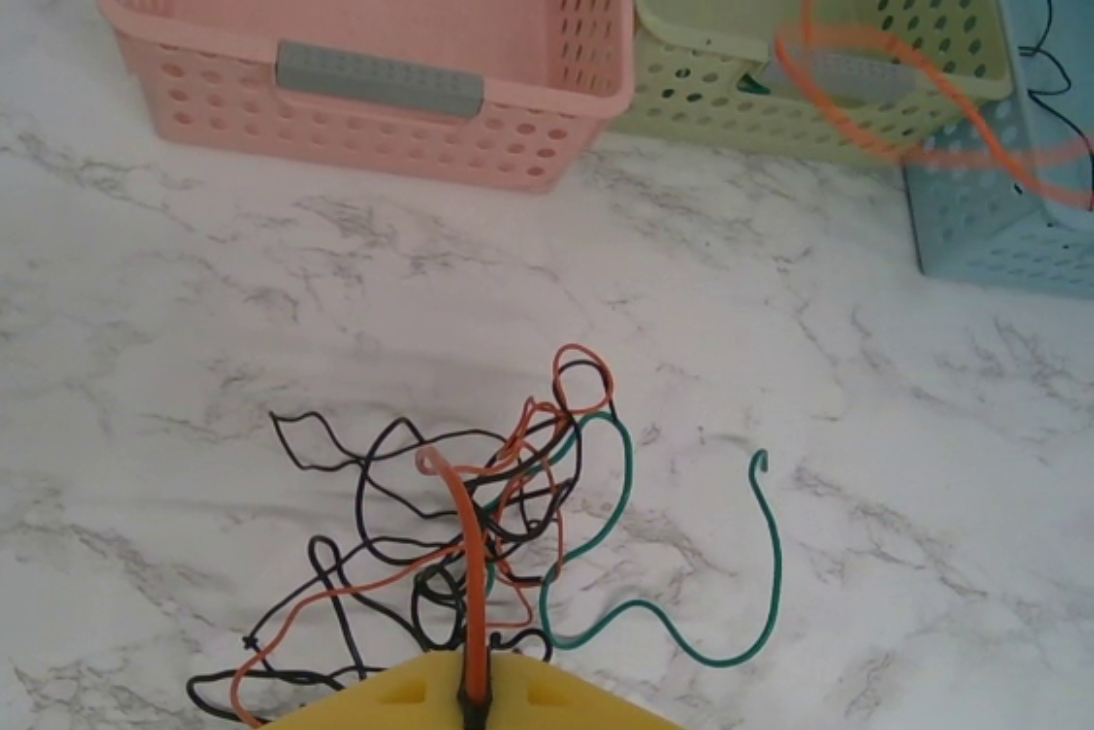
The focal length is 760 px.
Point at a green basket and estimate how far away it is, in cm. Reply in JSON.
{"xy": [712, 88], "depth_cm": 36.7}
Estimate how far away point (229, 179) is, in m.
0.352
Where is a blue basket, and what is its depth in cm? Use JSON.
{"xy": [984, 232], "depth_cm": 39.3}
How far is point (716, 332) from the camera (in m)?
0.396
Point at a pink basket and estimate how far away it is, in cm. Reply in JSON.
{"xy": [476, 92], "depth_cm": 29.6}
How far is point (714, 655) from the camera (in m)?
0.352
